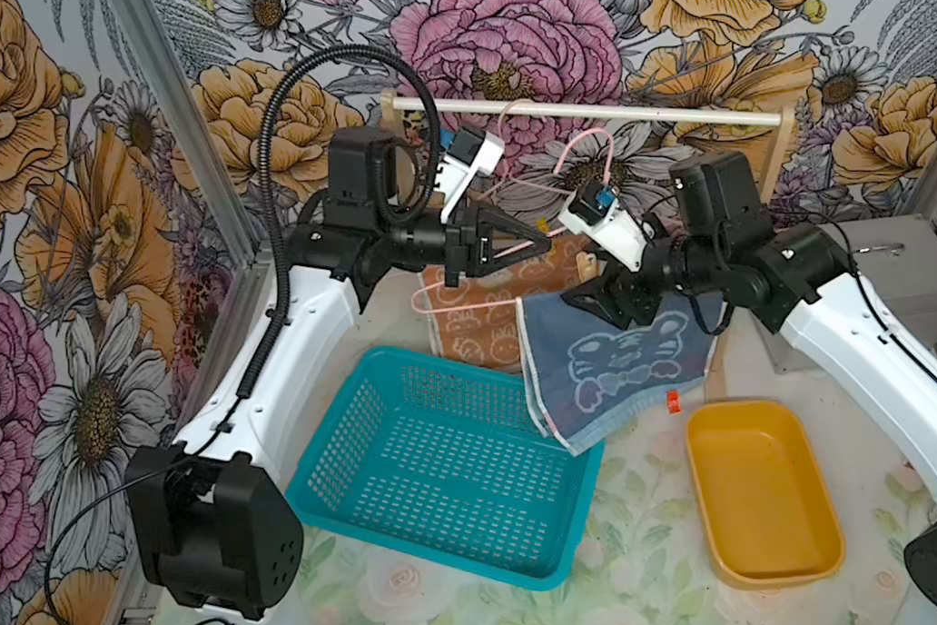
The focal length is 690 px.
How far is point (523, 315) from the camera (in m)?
0.77
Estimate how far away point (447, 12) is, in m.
0.95
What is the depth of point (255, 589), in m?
0.47
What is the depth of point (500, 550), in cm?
88.9
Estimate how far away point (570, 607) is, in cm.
84.4
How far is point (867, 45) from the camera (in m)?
0.99
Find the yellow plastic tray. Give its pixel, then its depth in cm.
(766, 501), 92.3 cm
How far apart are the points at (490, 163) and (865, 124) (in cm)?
73.4
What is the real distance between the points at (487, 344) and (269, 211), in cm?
49.8
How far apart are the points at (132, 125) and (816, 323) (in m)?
0.91
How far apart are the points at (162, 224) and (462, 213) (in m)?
0.61
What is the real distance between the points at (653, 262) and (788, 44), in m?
0.53
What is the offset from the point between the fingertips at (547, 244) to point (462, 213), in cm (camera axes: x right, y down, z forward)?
-8.1, -2.6, -3.5
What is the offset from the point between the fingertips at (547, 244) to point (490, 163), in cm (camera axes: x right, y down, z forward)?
-5.3, -7.2, -4.9
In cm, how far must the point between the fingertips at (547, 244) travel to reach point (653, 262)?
10.9
